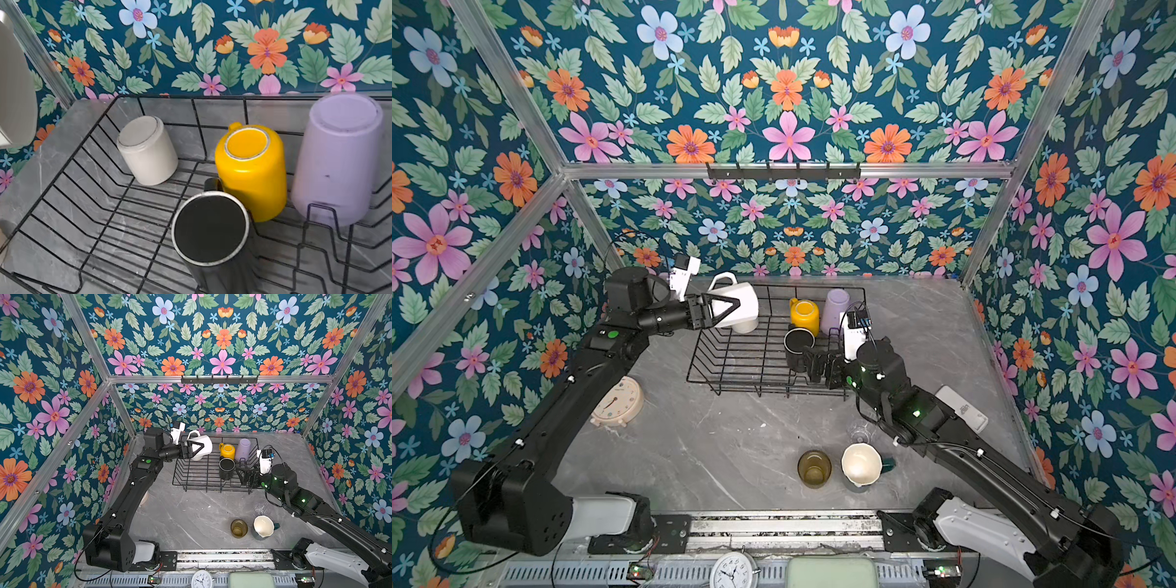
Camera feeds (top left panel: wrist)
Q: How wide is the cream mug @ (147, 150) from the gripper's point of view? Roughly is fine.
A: 80 mm.
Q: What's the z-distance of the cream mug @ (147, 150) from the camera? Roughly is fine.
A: 429 mm.
